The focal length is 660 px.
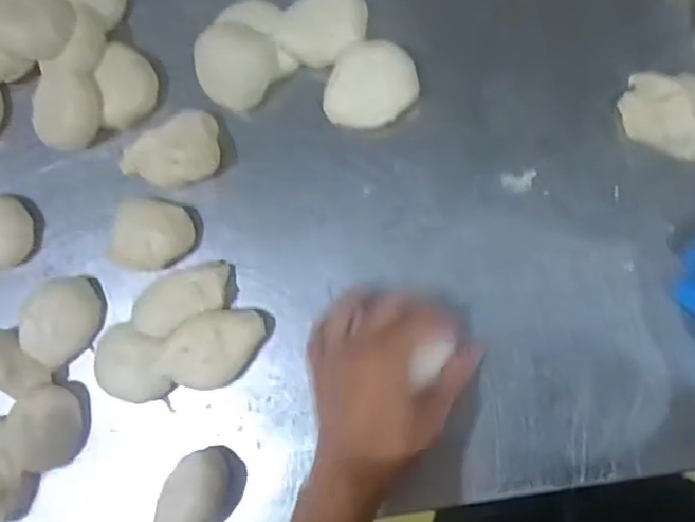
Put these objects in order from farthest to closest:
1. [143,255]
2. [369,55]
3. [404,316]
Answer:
1. [143,255]
2. [369,55]
3. [404,316]

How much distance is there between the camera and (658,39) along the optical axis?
451 millimetres

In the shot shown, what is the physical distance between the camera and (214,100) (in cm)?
52.3

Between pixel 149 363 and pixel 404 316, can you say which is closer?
pixel 404 316

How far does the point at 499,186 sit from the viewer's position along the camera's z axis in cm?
46.3

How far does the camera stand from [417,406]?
415 millimetres

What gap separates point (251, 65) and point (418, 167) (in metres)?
0.144

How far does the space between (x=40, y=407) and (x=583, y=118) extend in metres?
0.448

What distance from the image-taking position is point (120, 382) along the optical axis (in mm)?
497

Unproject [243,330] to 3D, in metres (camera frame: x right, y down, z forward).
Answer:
(-0.074, 0.050, 0.482)

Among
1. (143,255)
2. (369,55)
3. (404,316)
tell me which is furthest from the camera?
(143,255)

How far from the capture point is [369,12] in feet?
1.670

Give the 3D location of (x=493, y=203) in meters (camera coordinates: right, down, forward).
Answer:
(0.104, -0.040, 0.464)

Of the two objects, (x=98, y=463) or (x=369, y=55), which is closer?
(x=369, y=55)

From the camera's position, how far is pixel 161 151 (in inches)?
19.53

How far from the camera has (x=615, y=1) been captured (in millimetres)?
457

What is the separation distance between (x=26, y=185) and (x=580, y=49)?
439 mm

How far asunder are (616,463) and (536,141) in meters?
0.227

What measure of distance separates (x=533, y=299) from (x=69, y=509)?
0.394m

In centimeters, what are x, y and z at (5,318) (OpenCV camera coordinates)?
(-26.3, 4.5, 53.8)

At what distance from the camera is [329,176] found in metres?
0.502

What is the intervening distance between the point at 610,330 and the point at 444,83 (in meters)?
0.211
